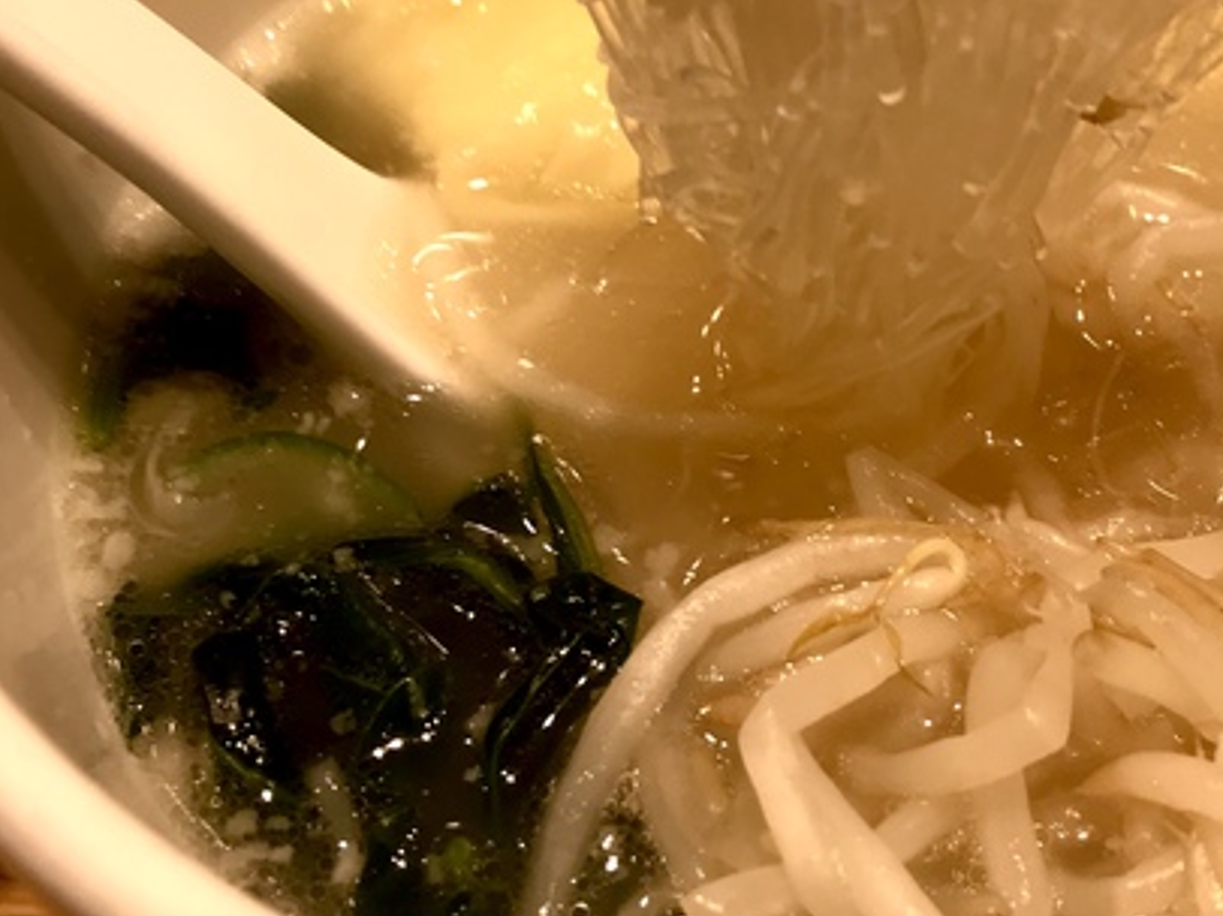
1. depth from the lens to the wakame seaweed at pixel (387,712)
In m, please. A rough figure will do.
0.22 meters
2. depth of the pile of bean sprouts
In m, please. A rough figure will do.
0.22 meters
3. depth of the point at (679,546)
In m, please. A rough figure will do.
0.24 meters
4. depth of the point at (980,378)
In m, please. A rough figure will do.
0.25 meters
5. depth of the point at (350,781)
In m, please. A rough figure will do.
0.22 meters
